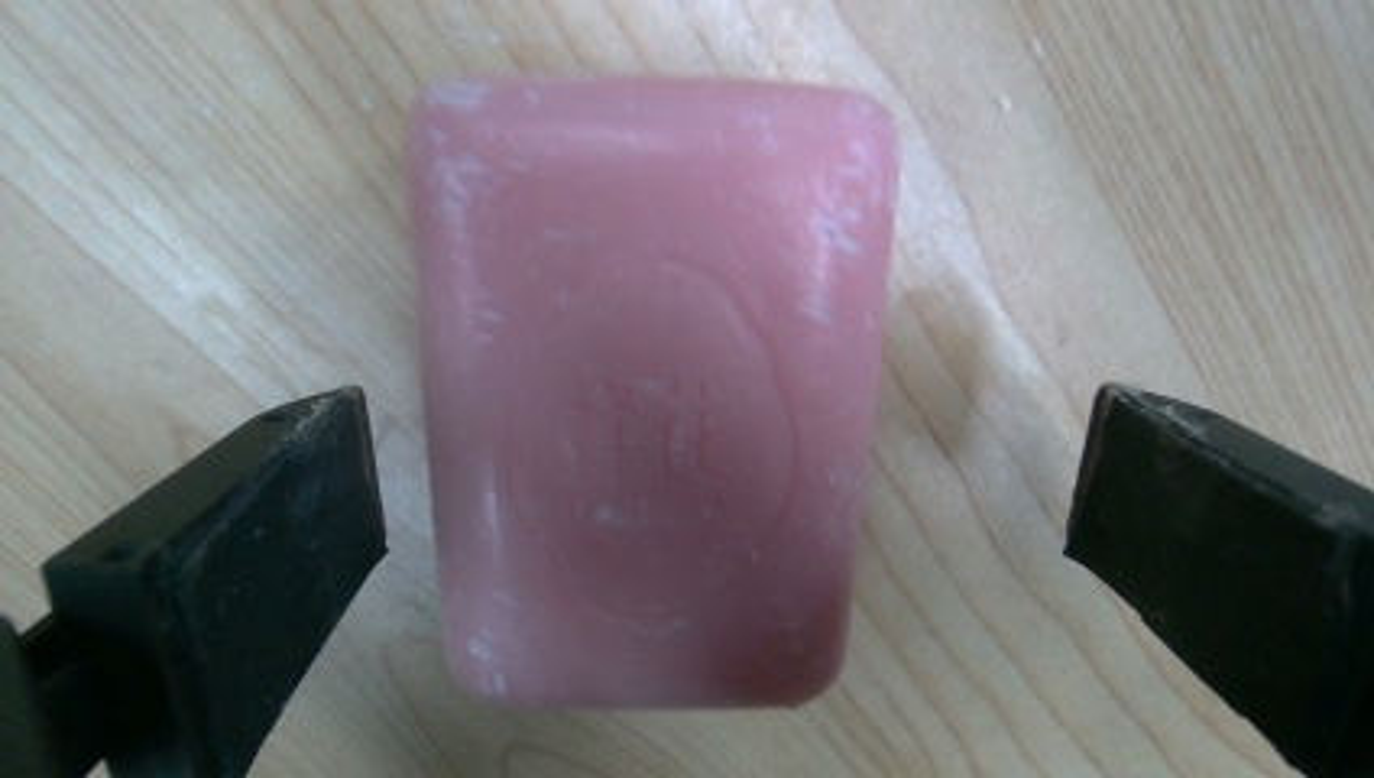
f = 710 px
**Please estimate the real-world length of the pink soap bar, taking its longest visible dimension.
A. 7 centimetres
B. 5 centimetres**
A

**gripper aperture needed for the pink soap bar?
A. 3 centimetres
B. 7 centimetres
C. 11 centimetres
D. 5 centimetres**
D

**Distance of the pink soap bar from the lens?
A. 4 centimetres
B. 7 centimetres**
B

